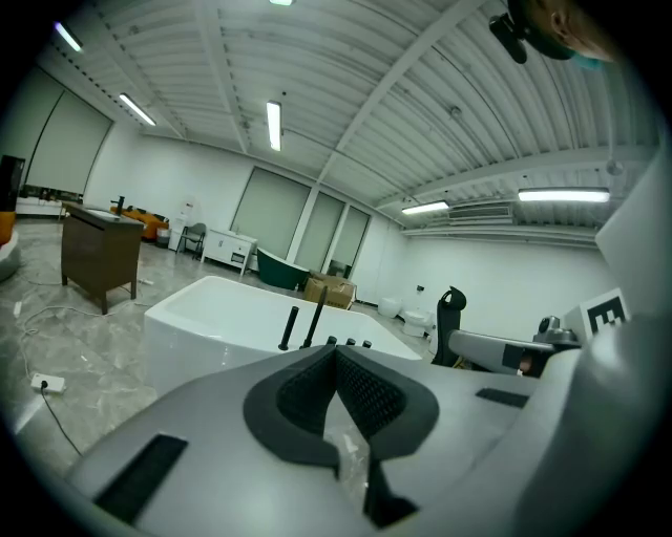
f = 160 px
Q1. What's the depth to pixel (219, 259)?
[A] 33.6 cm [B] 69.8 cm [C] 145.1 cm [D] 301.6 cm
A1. D

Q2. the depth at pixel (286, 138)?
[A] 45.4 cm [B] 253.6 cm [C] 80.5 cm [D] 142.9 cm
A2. B

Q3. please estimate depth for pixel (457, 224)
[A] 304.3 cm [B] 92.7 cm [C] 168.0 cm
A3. A

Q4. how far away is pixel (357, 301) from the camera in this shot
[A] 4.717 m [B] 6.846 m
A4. A

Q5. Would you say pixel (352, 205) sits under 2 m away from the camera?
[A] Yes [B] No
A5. B

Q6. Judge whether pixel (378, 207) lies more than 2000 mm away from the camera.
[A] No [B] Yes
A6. B

